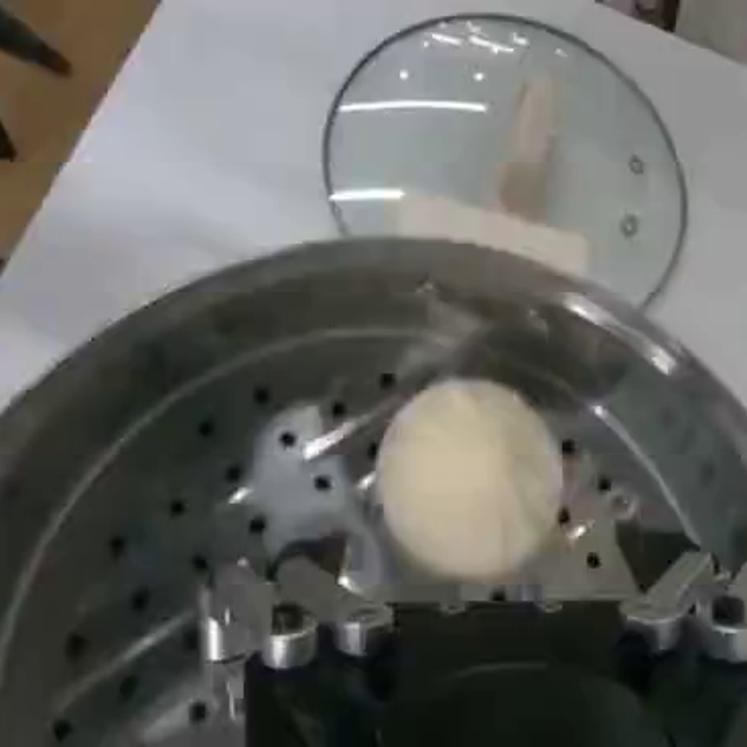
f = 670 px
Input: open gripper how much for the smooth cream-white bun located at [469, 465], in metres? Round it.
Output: Something like 0.07 m.
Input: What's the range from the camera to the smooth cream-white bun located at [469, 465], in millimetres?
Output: The smooth cream-white bun located at [469, 465] sits about 238 mm away.
